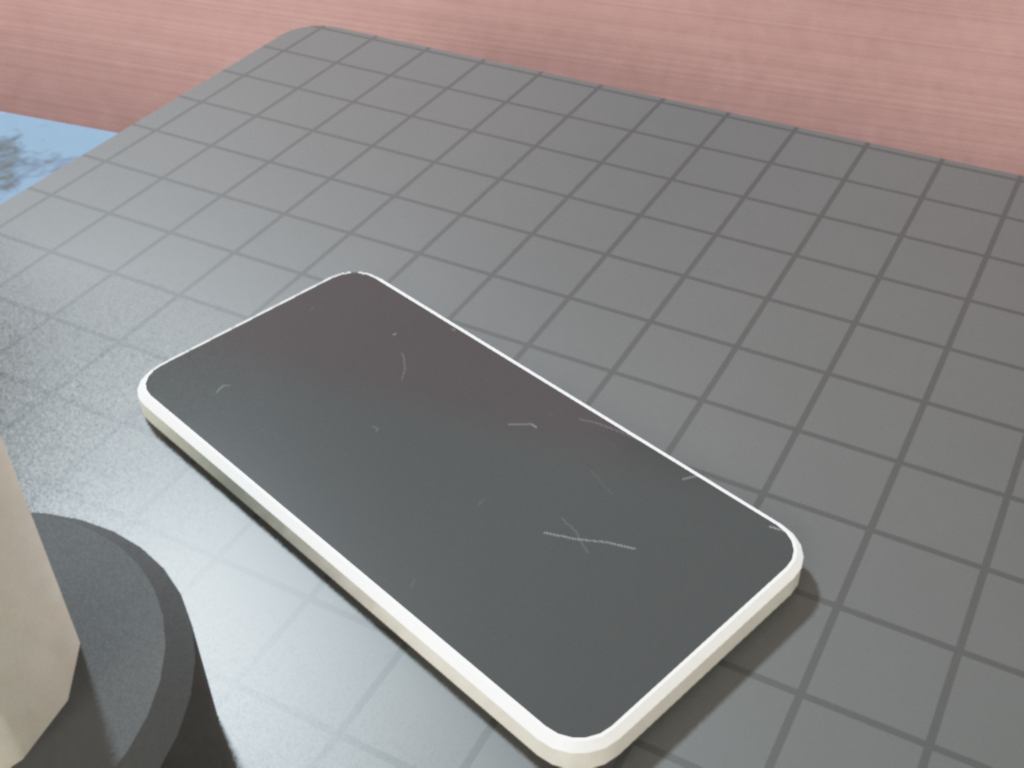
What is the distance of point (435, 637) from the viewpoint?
8.94 inches

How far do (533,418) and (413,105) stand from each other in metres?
0.18

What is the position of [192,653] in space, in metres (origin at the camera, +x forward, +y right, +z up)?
(0.196, -0.052, -0.044)

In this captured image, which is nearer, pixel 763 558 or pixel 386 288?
pixel 763 558

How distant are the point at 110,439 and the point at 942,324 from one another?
21.2cm

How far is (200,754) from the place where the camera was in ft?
0.64

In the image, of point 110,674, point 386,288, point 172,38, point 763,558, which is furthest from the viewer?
point 172,38

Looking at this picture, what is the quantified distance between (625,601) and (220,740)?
0.08 m

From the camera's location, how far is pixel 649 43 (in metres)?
0.59

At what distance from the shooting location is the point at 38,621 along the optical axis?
0.17 m

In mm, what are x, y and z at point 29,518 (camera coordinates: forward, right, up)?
(174, -70, -19)

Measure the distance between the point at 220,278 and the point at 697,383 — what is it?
0.14 metres

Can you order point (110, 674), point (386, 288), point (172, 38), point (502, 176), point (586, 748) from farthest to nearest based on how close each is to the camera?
point (172, 38) > point (502, 176) > point (386, 288) > point (586, 748) > point (110, 674)

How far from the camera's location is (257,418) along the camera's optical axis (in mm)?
277

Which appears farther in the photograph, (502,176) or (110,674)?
(502,176)

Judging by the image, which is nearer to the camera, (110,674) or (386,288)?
(110,674)

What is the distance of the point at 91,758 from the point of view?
0.18 metres

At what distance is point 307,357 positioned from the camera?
294mm

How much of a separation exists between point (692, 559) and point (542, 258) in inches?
4.96

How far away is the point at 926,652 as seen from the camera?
233 millimetres

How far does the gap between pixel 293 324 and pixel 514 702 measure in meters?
0.13

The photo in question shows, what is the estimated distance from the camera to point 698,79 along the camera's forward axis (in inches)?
23.20

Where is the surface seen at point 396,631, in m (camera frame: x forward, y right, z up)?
(0.236, -0.023, -0.049)
